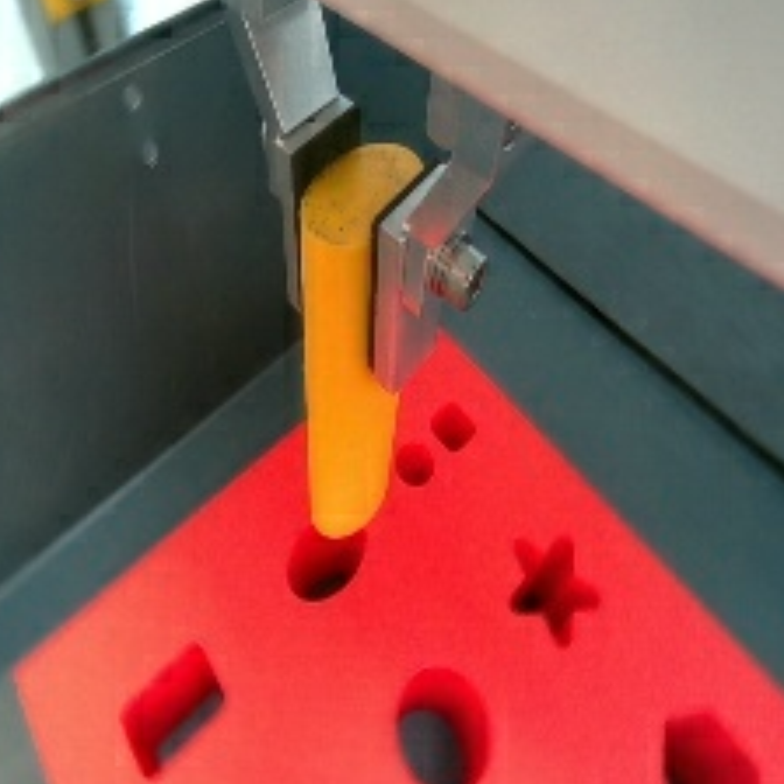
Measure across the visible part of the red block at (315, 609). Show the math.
Physical size ≈ 25.0 cm
Endpoints: (89, 609), (701, 609)
Size in the image = 701 - 89 = 612 px
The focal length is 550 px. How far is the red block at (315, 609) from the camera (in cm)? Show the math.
Distance = focal length · physical size / size in the image = 550 · 25.0 / 612 = 22.5 cm
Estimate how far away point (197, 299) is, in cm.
29.6
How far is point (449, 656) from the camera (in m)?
0.21
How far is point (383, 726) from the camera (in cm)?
20.2
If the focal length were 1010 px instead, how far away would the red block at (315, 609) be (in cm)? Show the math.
Distance = focal length · physical size / size in the image = 1010 · 25.0 / 612 = 41.3 cm
